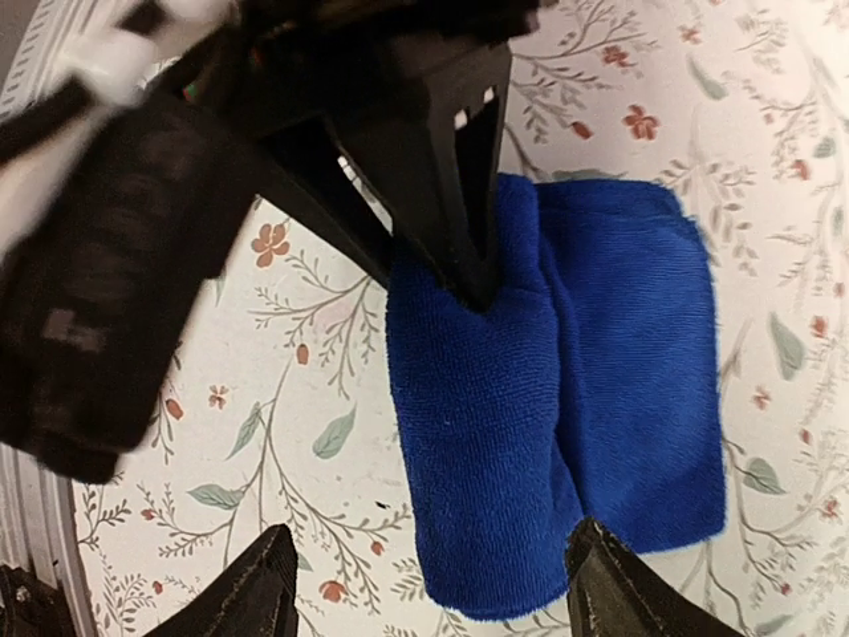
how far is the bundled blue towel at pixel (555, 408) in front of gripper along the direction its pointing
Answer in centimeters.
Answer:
3.9 centimeters
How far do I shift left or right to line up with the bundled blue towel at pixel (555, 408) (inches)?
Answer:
1.4 inches right
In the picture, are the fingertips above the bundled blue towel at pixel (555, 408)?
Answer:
no
